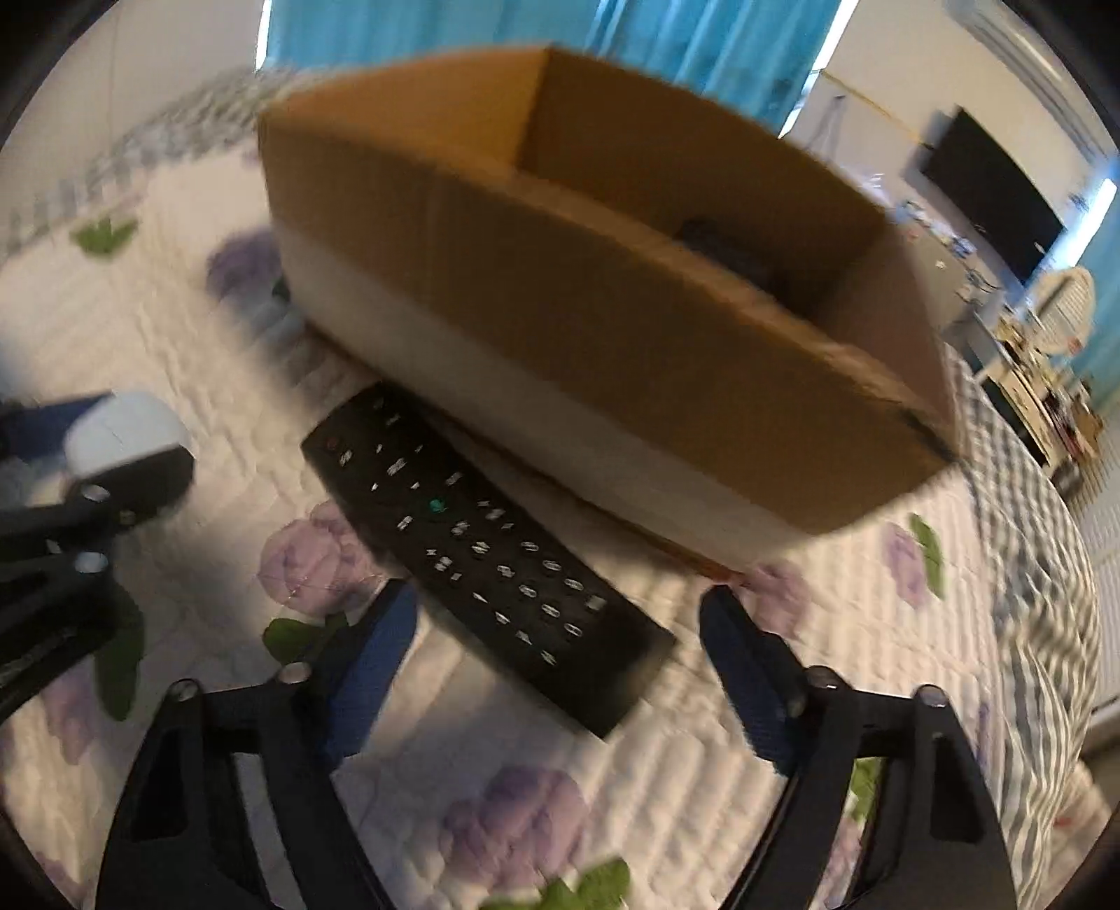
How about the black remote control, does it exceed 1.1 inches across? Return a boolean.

true

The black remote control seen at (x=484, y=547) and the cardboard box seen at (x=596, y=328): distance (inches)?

3.1 inches

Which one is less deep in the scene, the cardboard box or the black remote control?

the cardboard box

